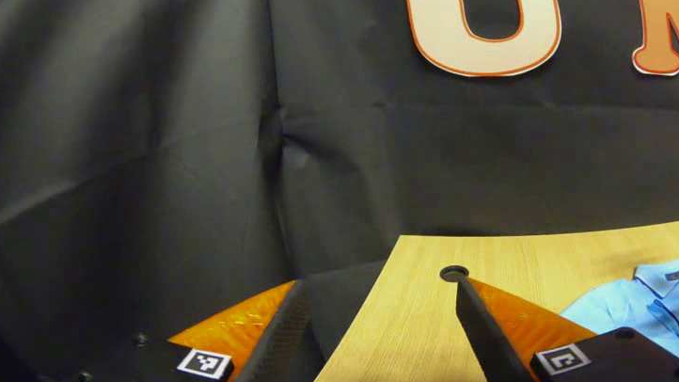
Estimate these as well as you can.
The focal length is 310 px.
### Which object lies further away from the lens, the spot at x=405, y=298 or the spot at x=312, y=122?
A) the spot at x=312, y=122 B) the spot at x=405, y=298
A

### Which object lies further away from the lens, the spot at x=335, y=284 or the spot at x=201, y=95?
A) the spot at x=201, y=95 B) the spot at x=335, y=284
B

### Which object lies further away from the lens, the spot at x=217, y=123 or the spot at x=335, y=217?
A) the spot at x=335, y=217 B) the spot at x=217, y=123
A

